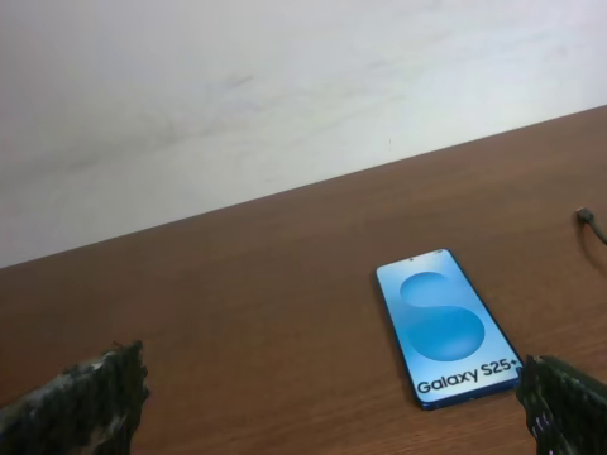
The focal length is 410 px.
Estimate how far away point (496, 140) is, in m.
0.615
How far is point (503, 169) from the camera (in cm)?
53.1
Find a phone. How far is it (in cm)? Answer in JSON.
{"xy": [462, 359], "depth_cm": 29.4}
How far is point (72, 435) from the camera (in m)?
0.073
